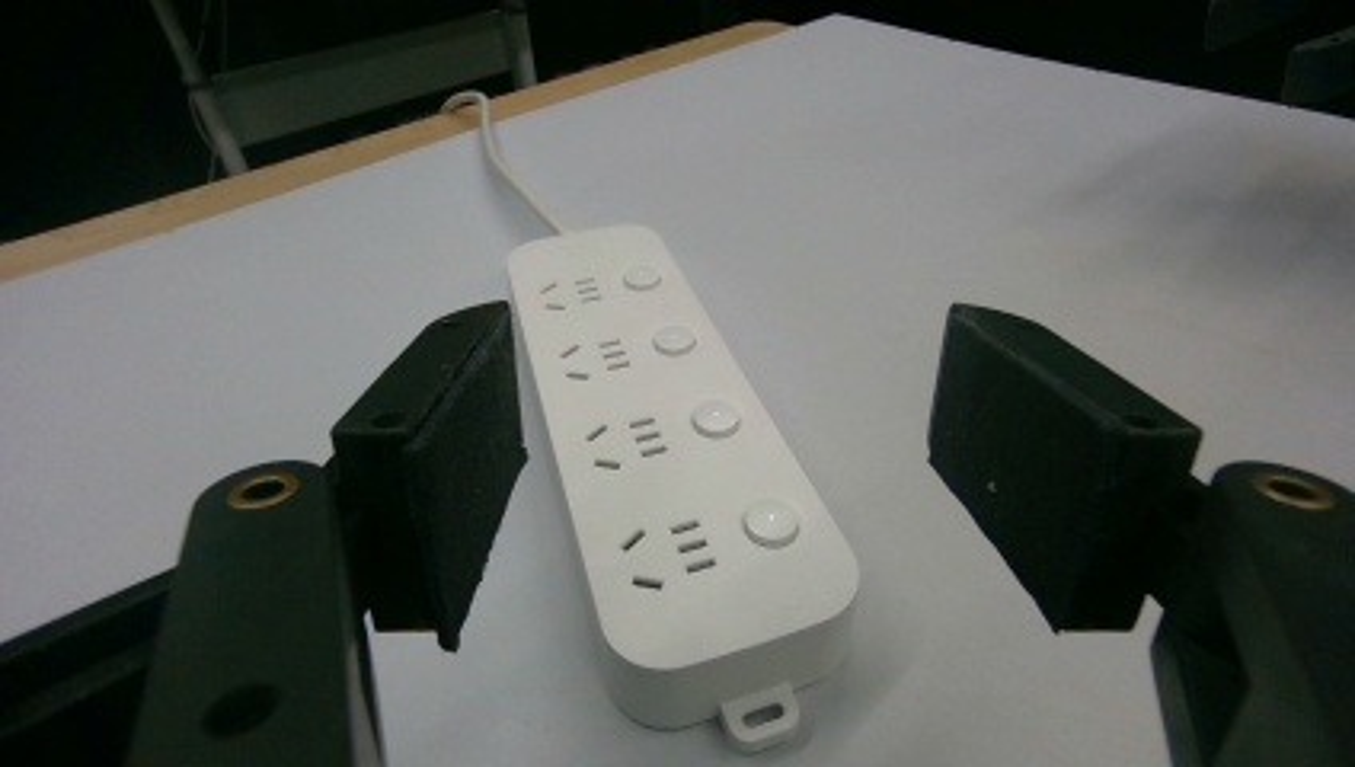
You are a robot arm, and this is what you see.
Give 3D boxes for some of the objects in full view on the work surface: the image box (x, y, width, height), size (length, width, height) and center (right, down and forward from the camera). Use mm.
white power strip: [508, 227, 352, 524]; [207, 67, 30]; [-10, 15, 238] mm

